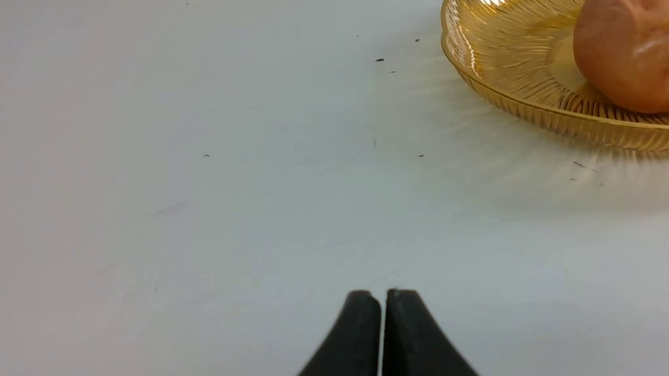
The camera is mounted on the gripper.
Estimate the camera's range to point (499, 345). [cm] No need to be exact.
24 centimetres
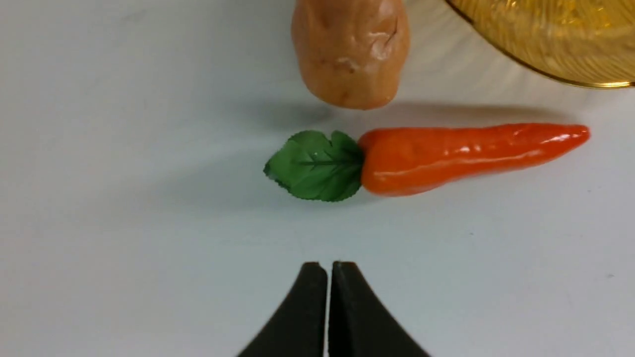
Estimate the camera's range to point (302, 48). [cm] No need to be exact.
25 centimetres
